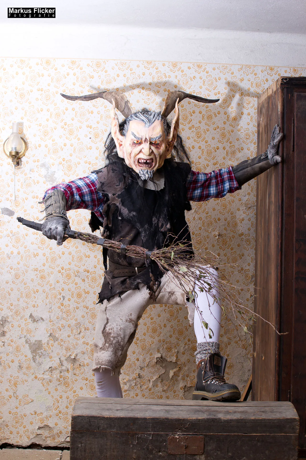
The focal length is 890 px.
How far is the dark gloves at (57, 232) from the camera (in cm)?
408.0
